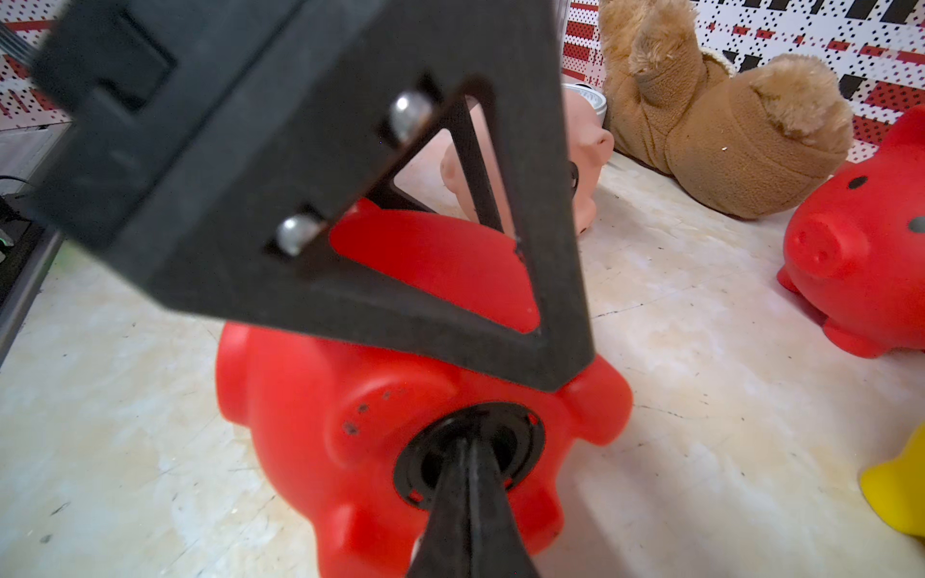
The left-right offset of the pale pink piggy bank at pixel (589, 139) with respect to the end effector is 7.7 cm right.
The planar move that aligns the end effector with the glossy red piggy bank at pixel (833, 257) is 20.2 cm right and 2.0 cm up.
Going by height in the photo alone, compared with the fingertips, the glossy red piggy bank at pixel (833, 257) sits higher.
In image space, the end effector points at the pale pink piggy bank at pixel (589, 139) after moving up.
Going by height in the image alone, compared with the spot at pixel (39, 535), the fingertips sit higher.
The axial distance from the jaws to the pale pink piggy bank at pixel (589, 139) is 16.1 cm.
